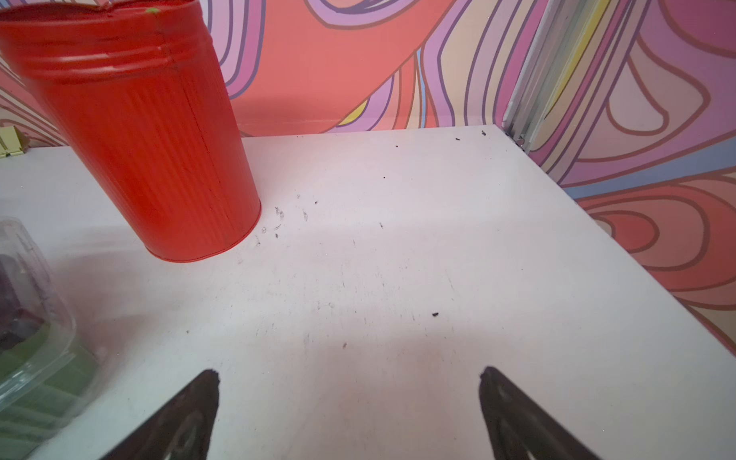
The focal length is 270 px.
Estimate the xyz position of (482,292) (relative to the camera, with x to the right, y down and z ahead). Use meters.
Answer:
(0.085, 0.044, 0.209)

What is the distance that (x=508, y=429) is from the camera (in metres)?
0.082

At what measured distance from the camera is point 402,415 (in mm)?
152

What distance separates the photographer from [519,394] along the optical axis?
0.080m

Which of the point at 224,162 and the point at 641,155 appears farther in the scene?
the point at 641,155

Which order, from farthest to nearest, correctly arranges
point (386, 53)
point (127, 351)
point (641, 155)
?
point (386, 53)
point (641, 155)
point (127, 351)

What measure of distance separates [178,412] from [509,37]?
0.473 metres

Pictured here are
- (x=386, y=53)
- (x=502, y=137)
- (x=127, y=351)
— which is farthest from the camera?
(x=502, y=137)

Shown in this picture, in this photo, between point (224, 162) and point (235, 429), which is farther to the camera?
point (224, 162)

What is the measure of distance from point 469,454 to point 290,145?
344 mm

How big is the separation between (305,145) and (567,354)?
1.082 ft

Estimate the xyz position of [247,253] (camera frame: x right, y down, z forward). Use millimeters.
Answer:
(-104, 19, 226)

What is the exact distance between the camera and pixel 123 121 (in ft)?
0.479

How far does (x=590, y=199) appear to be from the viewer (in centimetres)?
34.2

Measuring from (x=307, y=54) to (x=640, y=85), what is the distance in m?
0.363

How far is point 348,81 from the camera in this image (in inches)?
14.75

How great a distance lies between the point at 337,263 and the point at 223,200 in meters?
0.102

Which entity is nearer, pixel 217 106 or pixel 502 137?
pixel 217 106

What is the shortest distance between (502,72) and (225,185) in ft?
1.300

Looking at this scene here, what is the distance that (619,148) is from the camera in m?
0.306

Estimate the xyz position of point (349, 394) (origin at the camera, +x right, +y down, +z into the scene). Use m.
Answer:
(-0.011, 0.090, 0.157)

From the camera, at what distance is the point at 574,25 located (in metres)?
0.344

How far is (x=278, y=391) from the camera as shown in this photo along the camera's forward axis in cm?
15.6
